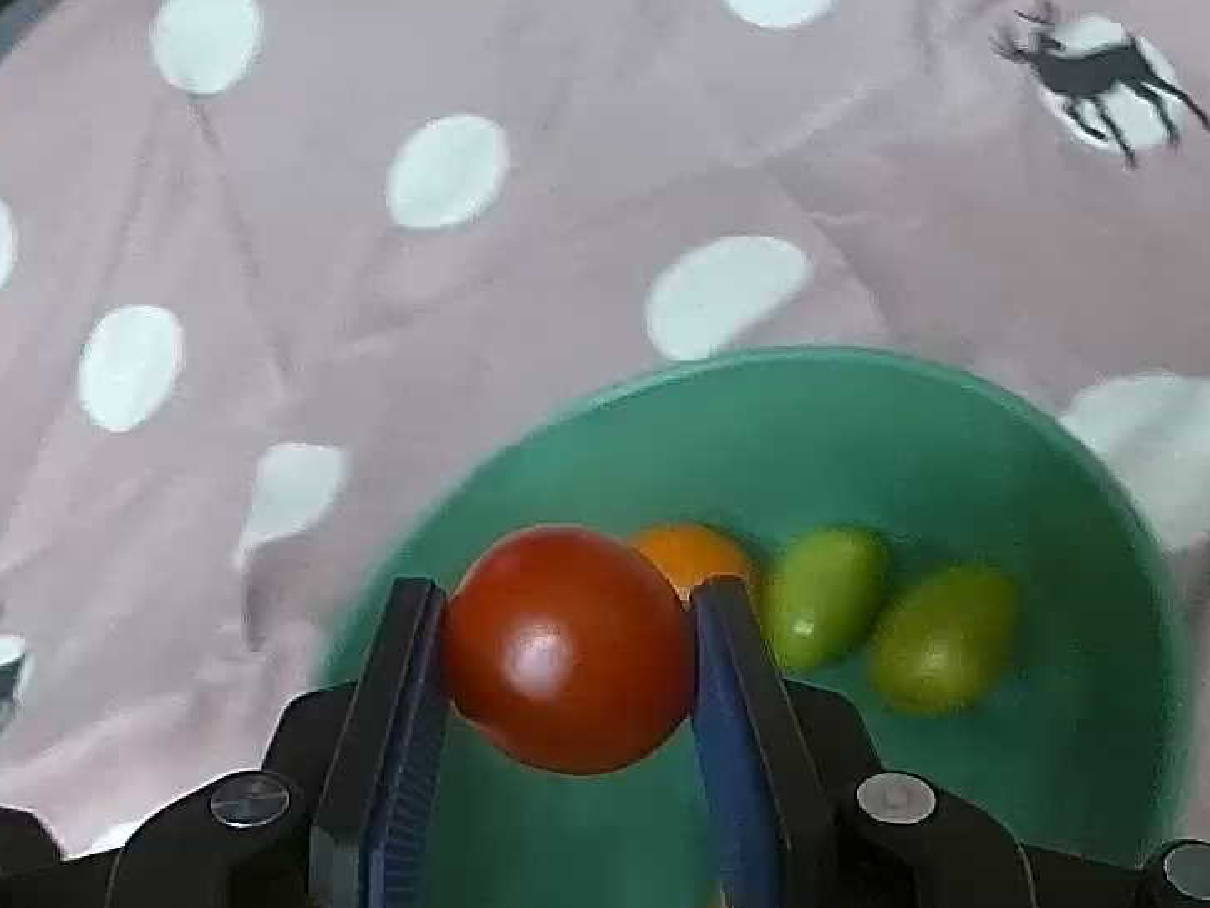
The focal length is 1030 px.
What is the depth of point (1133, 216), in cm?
35.6
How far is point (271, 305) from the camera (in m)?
0.505
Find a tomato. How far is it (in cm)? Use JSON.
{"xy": [569, 646], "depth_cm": 10.7}
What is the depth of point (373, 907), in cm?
7.2
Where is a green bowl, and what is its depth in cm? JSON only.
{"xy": [550, 880], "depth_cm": 25.9}
